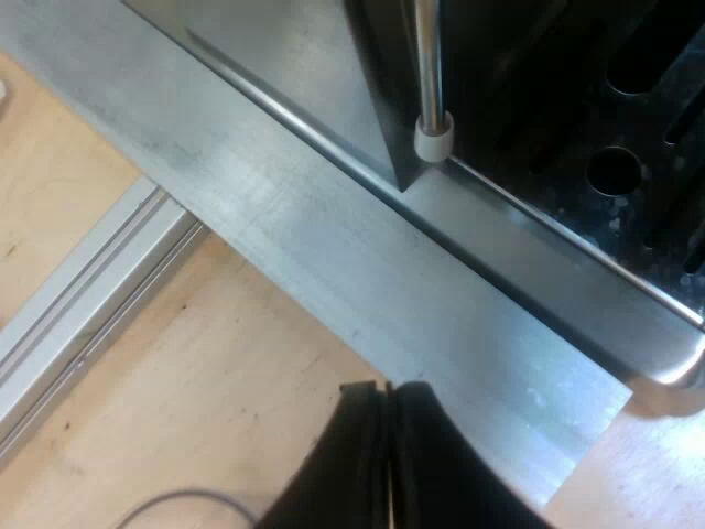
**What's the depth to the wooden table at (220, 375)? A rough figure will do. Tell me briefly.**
The wooden table at (220, 375) sits 0.30 meters from the camera.

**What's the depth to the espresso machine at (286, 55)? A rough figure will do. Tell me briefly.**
The espresso machine at (286, 55) sits 0.23 meters from the camera.

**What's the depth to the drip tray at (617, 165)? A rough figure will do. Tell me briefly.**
The drip tray at (617, 165) sits 0.24 meters from the camera.

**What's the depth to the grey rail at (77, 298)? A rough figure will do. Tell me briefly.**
The grey rail at (77, 298) sits 0.29 meters from the camera.

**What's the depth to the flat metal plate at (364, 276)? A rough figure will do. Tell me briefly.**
The flat metal plate at (364, 276) sits 0.25 meters from the camera.

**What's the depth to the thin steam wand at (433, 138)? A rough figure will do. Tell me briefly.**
The thin steam wand at (433, 138) sits 0.22 meters from the camera.

